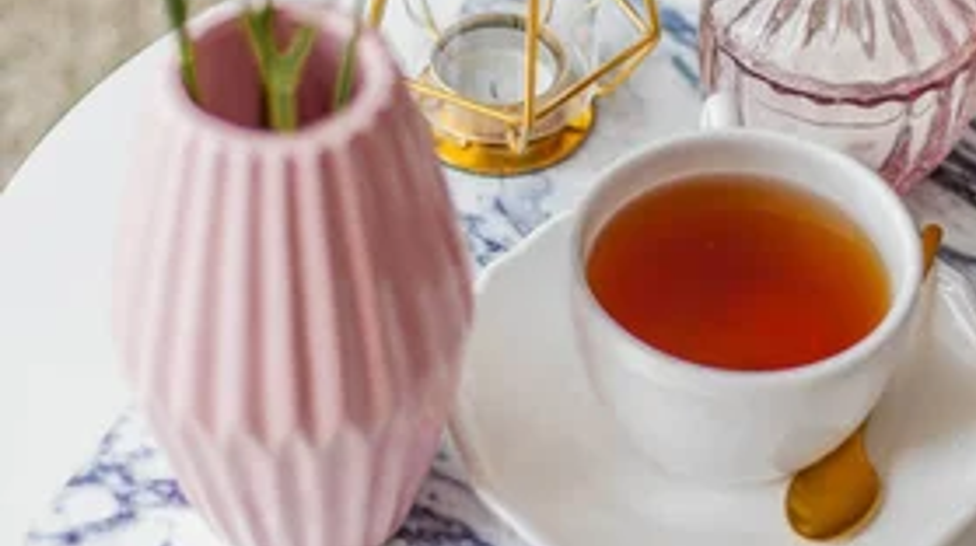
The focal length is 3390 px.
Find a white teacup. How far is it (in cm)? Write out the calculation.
Location: (722, 397)
Opposite edges: (701, 484), (799, 138)
Span in pixels = sqrt((799 - 701)^2 + (484 - 138)^2) = 360 px
Actual span: about 9.3 cm
Depth = focal length * actual span / span in pixels = 3390 * 9.3 / 360 = 87.6 cm
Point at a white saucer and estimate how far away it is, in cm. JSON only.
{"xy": [704, 526], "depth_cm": 90.9}
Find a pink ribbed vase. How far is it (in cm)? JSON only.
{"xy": [292, 302], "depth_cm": 80.1}
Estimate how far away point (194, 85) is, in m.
0.811
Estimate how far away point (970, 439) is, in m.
0.929
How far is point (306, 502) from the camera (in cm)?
85.7
